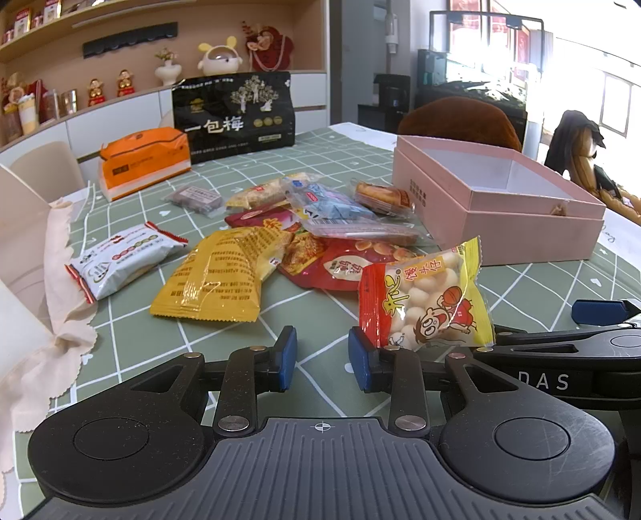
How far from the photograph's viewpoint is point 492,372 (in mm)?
79

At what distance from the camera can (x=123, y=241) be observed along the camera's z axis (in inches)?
9.32

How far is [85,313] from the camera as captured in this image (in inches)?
6.92

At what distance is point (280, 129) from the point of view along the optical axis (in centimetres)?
55.4

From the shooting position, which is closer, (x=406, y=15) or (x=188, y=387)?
(x=188, y=387)

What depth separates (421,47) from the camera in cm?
193.3

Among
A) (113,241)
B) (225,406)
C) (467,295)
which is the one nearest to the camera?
(225,406)

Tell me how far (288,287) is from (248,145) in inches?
16.64

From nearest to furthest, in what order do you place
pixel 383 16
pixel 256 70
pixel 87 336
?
pixel 87 336 < pixel 256 70 < pixel 383 16

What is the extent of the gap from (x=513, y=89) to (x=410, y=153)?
2.076 meters

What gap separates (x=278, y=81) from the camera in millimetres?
520

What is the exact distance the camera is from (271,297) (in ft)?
0.681

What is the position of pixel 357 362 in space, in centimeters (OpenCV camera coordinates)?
(1.6, 4.2, 12.3)

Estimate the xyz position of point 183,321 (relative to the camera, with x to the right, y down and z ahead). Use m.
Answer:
(-0.093, 0.039, 0.186)

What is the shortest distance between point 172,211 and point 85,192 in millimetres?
306

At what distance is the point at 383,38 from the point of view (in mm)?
2043

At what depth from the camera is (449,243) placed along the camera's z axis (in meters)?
0.237

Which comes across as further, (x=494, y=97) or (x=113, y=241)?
(x=494, y=97)

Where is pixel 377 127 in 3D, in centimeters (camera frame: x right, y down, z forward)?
(44.7, -109.9, 220.1)

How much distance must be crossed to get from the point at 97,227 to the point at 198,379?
34.4 centimetres

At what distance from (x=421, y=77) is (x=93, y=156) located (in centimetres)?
230.5

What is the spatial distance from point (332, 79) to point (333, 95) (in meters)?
0.192

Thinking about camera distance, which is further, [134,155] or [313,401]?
[134,155]
